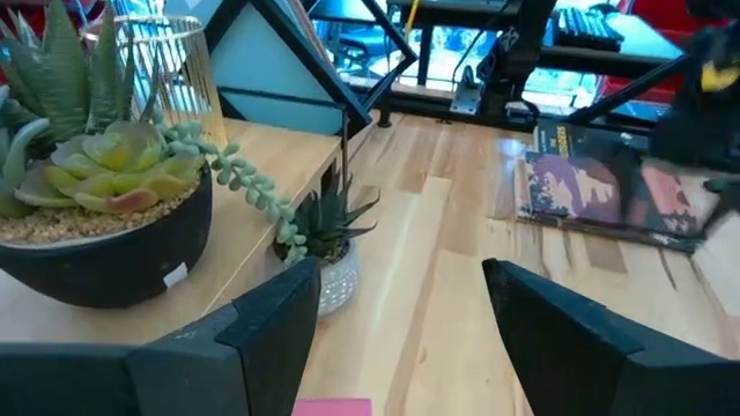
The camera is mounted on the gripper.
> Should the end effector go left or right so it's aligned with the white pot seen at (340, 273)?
Left.
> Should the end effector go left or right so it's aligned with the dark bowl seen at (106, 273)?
Left.
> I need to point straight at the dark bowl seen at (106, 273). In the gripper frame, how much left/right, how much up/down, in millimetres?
Left 127 millimetres; down 26 millimetres.
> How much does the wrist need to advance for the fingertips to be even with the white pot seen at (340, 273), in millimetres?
217 millimetres.
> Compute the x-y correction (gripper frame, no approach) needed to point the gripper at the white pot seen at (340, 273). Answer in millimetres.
Left 42 millimetres; down 120 millimetres.
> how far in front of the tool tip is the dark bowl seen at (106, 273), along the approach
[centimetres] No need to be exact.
5 centimetres.
